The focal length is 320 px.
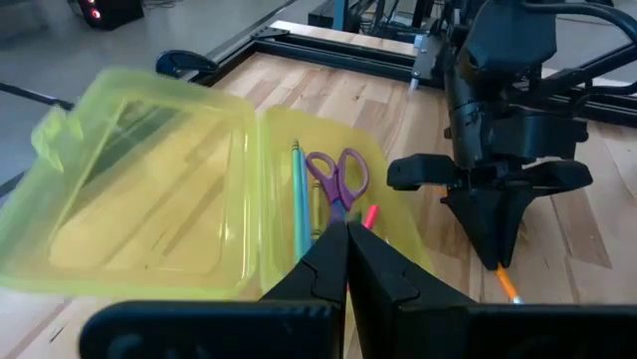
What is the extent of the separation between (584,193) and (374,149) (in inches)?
10.12

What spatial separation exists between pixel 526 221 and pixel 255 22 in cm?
350.8

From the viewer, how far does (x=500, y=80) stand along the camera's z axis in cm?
26.8

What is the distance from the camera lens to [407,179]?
0.30m

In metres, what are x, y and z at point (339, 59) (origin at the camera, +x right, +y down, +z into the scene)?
(0.036, -0.227, 0.595)

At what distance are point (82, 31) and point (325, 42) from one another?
3341 mm

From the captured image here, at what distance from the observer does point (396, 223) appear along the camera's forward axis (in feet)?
1.10

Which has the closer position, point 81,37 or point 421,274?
point 421,274

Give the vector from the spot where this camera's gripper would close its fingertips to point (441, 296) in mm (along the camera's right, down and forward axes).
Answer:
(12, 2, -50)

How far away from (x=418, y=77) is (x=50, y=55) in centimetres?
315.4

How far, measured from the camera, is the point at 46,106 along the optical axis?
79.31 inches

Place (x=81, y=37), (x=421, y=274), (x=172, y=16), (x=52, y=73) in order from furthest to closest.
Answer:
(x=172, y=16)
(x=81, y=37)
(x=52, y=73)
(x=421, y=274)

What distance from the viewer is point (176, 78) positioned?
1.719ft

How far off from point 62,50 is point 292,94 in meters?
3.08

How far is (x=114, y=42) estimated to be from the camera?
109.55 inches

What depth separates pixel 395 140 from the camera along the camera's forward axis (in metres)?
0.45

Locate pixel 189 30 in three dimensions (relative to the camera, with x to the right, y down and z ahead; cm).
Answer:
(-125.2, -144.9, 306.0)

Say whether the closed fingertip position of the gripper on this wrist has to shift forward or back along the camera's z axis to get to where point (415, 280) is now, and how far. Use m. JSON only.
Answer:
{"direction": "back", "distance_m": 0.043}

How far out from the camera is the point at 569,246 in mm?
326

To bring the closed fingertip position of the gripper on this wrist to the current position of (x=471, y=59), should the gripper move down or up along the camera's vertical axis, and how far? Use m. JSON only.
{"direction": "up", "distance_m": 0.121}

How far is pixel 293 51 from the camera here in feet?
2.02

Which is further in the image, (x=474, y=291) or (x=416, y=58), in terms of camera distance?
(x=416, y=58)

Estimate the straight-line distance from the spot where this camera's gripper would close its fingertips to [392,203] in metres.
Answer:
0.25

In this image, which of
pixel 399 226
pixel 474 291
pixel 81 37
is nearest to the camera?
pixel 474 291

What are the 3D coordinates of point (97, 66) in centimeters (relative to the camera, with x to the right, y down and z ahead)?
(-172.3, -89.1, 245.8)

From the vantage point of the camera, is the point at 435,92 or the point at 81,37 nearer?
the point at 435,92

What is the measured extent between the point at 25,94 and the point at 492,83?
281.0cm
